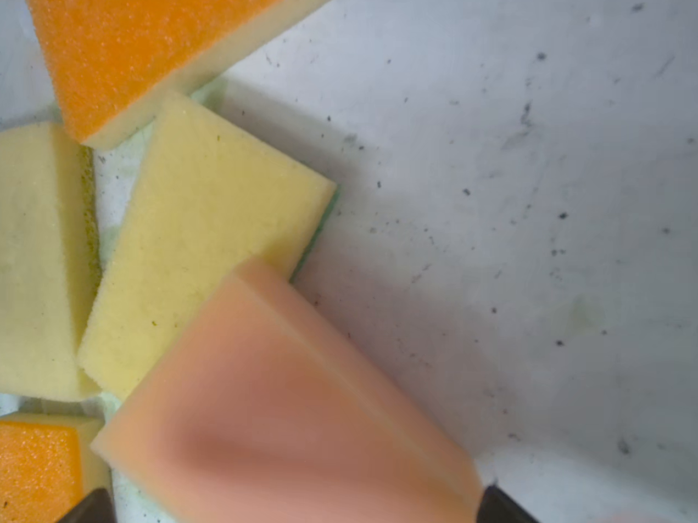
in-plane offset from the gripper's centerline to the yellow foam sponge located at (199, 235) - left 33 mm, up 46 mm
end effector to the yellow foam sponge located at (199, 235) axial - 68 mm
